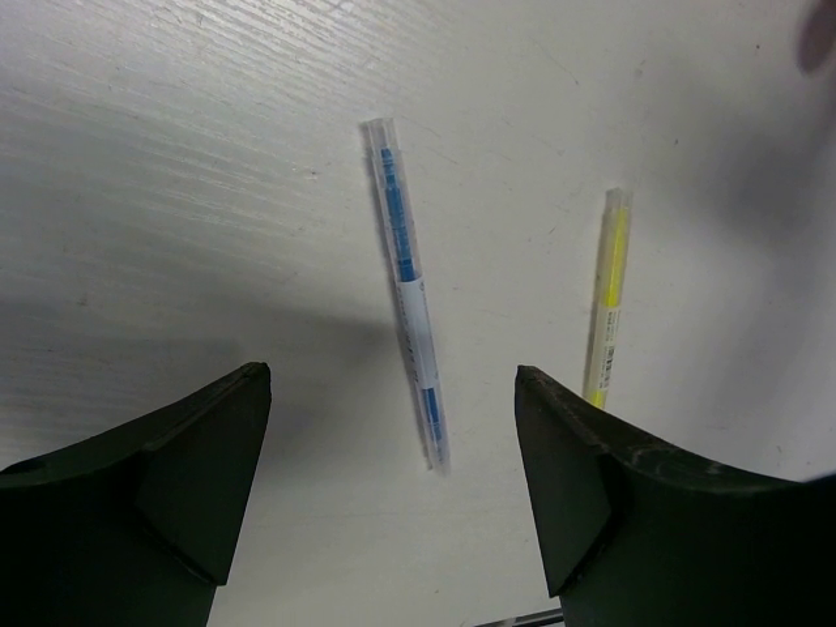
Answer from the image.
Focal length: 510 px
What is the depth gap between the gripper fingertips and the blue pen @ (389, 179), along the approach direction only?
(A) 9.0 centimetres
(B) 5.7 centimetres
B
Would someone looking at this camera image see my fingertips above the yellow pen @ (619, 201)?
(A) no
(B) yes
A
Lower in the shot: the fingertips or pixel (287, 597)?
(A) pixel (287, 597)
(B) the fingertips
A
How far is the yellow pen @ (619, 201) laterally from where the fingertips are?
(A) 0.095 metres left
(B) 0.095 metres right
B
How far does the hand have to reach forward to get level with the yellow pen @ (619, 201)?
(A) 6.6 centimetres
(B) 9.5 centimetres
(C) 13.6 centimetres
B
